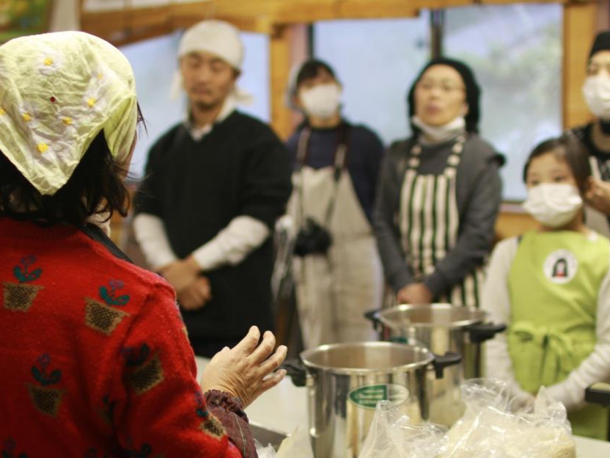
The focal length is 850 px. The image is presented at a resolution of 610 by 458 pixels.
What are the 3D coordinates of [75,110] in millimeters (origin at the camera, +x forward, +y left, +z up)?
(983, 263, 136)

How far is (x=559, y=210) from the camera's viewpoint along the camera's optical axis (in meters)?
2.39

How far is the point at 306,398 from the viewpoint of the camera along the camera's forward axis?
6.75 ft

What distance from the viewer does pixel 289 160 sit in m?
3.07

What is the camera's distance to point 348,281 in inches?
166

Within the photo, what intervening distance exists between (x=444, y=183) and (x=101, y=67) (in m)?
2.12

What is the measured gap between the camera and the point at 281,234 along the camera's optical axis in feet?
14.7

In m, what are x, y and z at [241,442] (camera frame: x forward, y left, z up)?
(1.13, 0.08, -0.28)

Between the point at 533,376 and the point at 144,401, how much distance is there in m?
1.55

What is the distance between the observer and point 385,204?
3172 millimetres

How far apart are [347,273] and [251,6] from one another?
174 centimetres

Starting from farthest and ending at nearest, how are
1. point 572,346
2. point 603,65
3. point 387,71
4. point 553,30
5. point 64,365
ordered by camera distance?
point 387,71 > point 553,30 > point 603,65 > point 572,346 > point 64,365

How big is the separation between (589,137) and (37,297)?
7.29ft

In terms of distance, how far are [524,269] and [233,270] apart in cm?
103

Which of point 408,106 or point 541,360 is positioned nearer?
point 541,360

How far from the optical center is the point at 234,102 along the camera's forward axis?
10.3 ft

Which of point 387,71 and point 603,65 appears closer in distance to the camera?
point 603,65

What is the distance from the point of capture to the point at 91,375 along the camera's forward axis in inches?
38.3

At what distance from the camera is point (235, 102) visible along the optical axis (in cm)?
317

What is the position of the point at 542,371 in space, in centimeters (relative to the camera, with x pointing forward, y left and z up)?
(230, -64, -38)

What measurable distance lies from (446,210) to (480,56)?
1.61m

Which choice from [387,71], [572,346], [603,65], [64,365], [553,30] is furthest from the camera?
[387,71]
